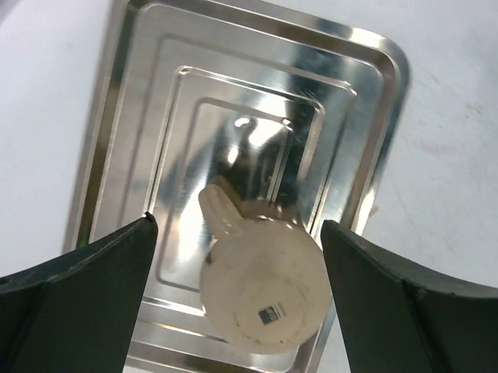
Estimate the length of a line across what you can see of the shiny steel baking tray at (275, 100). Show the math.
True span ≈ 26.2 cm
Edges: (82, 161), (366, 217)
Span in the image = sqrt((366 - 82)^2 + (217 - 161)^2) = 289 px
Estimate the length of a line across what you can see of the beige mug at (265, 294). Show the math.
True span ≈ 9.5 cm
Edges: (265, 218), (266, 354)
Span in the image = sqrt((266 - 265)^2 + (354 - 218)^2) = 136 px
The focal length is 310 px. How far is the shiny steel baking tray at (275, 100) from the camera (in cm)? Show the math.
Distance = focal length * true span / span in the image = 310 * 26.2 / 289 = 28.1 cm
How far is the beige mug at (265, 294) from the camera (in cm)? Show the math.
Distance = focal length * true span / span in the image = 310 * 9.5 / 136 = 21.7 cm
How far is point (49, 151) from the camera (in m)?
0.273
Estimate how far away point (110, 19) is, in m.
0.252
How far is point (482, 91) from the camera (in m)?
0.269
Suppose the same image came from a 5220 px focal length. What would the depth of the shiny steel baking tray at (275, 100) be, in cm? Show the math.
Distance = focal length * true span / span in the image = 5220 * 26.2 / 289 = 473.2 cm
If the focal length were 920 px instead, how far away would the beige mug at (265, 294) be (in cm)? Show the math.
Distance = focal length * true span / span in the image = 920 * 9.5 / 136 = 64.3 cm
